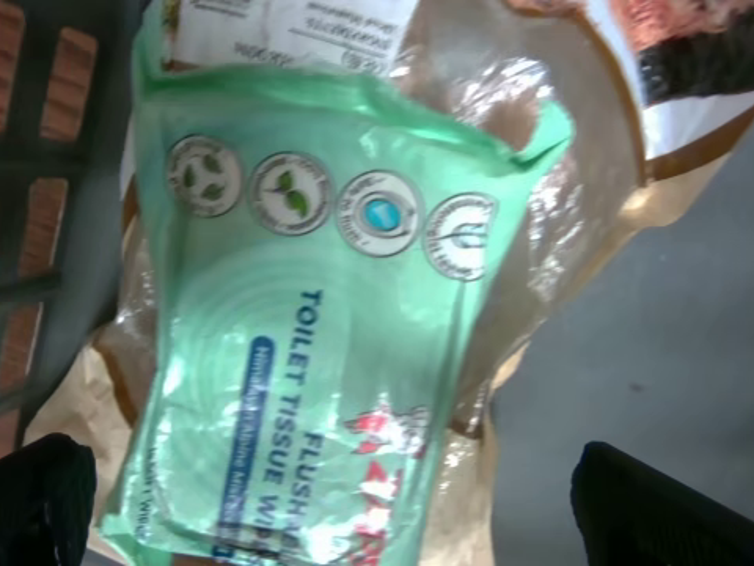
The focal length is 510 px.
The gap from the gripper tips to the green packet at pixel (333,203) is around 4.8 cm.
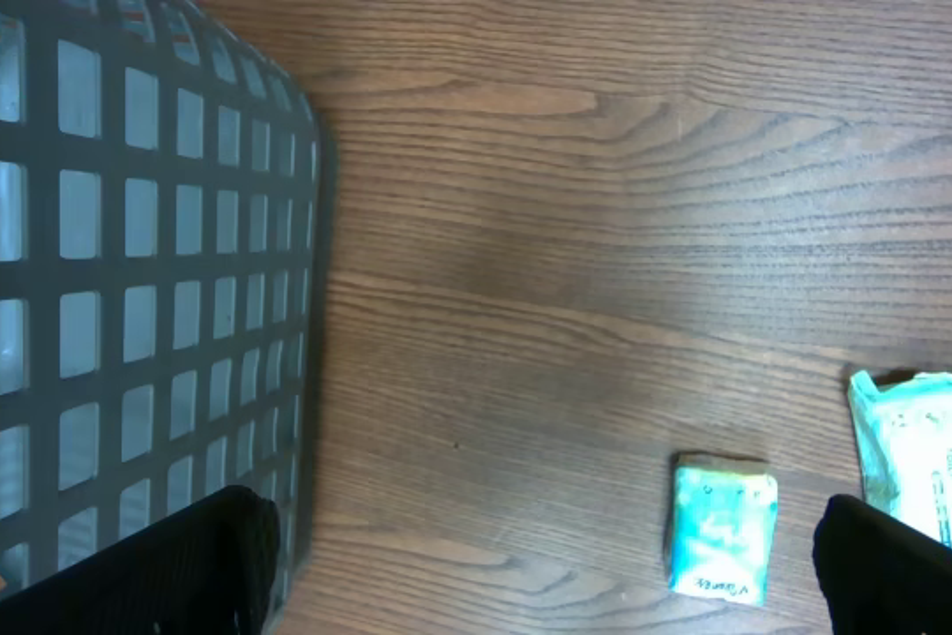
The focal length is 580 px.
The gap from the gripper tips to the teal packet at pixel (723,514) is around 24.3 cm.
